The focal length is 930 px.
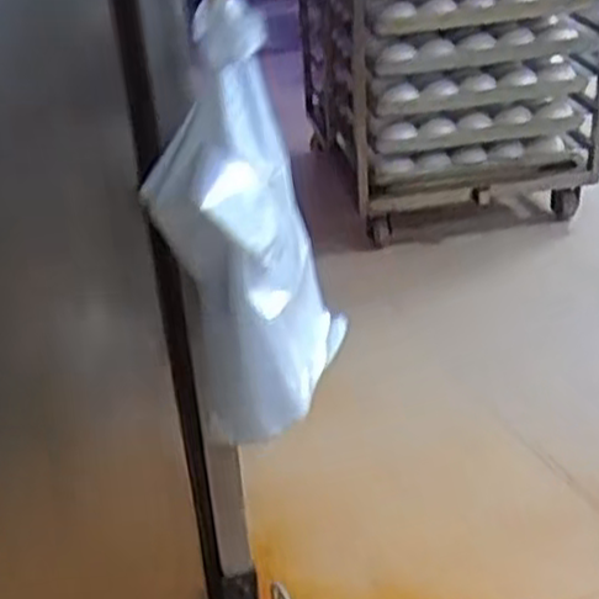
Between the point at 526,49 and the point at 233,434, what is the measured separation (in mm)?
1498

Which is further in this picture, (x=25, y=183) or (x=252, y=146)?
(x=25, y=183)

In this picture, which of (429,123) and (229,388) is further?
(429,123)

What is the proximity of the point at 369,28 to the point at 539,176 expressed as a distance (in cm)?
60.0

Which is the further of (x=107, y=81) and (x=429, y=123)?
(x=429, y=123)

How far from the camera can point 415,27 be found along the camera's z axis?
218.0cm

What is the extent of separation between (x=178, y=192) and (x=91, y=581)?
60.9 centimetres

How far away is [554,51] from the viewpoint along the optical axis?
2280 mm

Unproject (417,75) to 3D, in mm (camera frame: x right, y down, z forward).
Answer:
(277, -528, 2241)

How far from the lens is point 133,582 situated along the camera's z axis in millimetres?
1217

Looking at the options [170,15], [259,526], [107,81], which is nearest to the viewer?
[170,15]

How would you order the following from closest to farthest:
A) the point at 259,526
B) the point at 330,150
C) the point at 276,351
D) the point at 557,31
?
the point at 276,351
the point at 259,526
the point at 557,31
the point at 330,150

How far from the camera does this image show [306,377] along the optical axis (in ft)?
3.20

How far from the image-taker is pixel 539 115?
2.34 metres

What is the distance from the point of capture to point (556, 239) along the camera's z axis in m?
2.47

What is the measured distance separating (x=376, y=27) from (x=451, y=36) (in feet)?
0.66

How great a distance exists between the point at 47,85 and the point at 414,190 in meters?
1.57

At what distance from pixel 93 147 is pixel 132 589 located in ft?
1.96

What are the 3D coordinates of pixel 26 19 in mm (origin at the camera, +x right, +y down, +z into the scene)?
(-240, -246, 820)

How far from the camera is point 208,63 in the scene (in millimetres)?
821

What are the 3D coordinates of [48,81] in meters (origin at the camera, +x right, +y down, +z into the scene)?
(-0.240, -0.208, 0.892)

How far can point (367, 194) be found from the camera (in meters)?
2.35

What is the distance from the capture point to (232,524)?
44.85 inches
